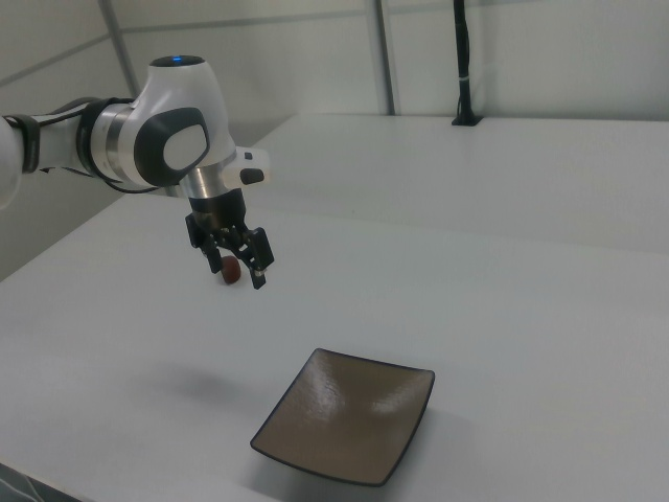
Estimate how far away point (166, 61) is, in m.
0.788
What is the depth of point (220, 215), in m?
0.887
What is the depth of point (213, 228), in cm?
89.8
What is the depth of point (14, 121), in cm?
70.1
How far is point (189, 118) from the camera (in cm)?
76.6
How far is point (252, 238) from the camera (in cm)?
89.4
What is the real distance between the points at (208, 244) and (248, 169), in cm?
15.8
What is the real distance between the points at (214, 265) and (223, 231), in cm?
9.8
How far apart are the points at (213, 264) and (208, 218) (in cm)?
13.4
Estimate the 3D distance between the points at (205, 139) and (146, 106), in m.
0.080
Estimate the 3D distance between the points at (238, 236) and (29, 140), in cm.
30.4
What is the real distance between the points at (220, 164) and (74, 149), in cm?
17.9
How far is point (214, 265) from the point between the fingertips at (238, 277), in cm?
4.6
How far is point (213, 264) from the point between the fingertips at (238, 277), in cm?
4.8
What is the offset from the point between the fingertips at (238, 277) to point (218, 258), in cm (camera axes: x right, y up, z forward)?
-3.4, 2.9, 1.7
